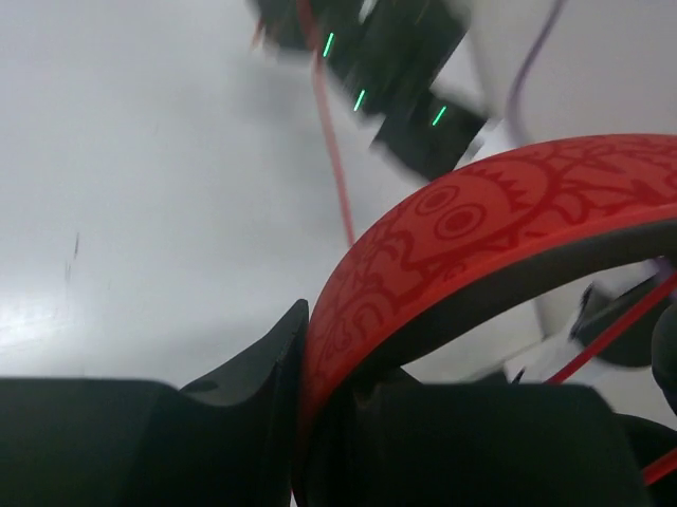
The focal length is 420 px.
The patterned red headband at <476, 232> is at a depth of 65 millimeters.
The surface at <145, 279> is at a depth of 443 millimeters.
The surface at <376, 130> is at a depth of 668 millimeters.
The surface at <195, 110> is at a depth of 501 millimeters.
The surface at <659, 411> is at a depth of 738 millimeters.
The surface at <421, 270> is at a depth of 68 millimeters.
